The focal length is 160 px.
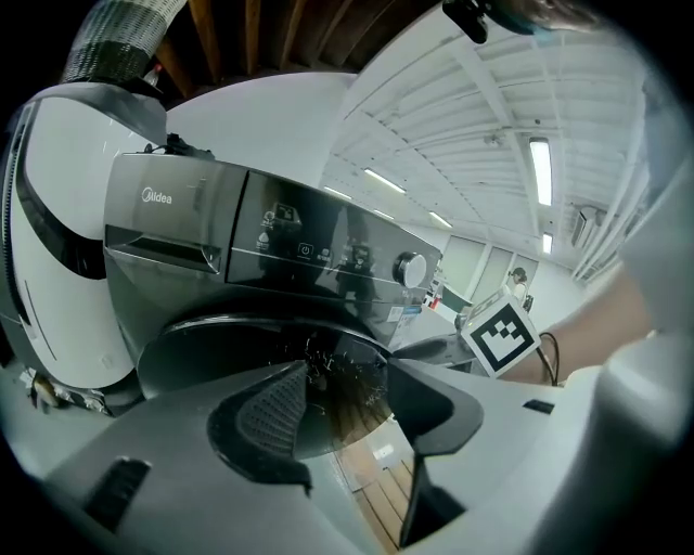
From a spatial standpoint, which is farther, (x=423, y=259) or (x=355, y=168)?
(x=355, y=168)

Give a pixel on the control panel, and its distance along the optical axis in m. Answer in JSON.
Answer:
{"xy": [272, 233], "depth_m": 0.178}

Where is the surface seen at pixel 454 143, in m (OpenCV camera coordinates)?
(1.524, -1.930, 1.682)

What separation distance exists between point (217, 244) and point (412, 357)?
1.039 ft

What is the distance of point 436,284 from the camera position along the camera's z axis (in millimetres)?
5374

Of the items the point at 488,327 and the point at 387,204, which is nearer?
the point at 488,327

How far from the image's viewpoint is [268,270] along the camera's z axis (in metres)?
0.190

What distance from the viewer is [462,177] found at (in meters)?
2.366

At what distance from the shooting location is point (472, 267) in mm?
4756

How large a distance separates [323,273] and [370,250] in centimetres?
7.8

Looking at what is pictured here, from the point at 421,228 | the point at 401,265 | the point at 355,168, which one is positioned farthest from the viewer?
the point at 421,228

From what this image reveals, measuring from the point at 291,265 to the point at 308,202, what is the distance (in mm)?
80

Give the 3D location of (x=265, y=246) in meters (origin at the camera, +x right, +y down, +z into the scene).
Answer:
(-0.097, -0.038, 0.179)

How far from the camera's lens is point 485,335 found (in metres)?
0.136

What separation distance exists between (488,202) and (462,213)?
3.738 feet

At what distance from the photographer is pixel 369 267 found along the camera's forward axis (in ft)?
0.827

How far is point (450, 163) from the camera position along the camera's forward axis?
2160 mm

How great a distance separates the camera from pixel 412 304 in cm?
34.7
